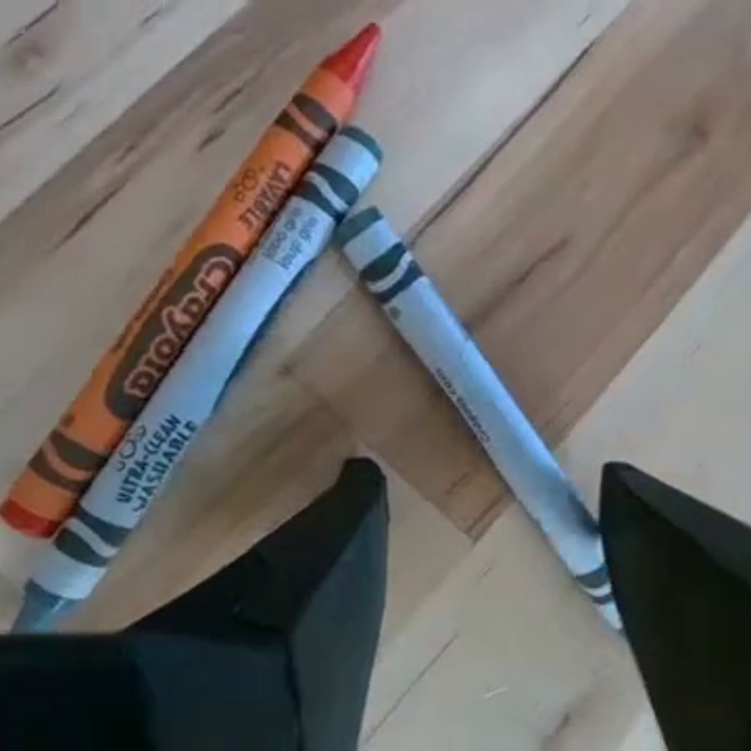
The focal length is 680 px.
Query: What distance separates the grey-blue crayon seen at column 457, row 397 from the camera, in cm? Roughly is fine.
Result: ~11 centimeters
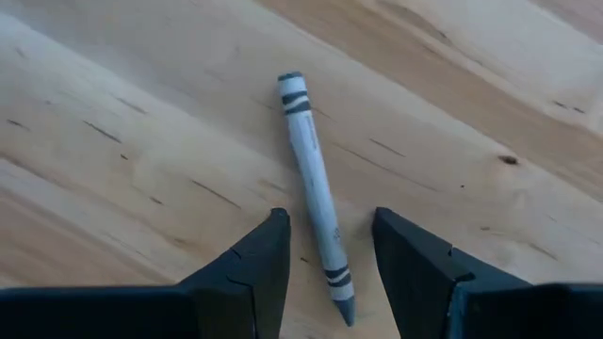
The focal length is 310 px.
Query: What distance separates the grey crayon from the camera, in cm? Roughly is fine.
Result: ~10 centimeters
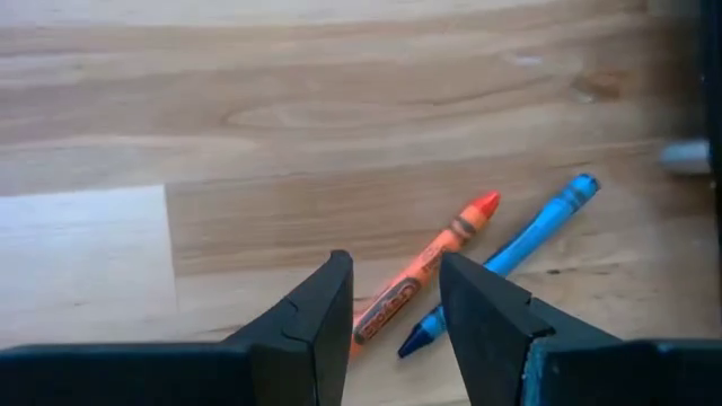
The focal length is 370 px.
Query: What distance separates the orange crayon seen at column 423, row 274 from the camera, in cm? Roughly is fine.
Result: ~13 centimeters
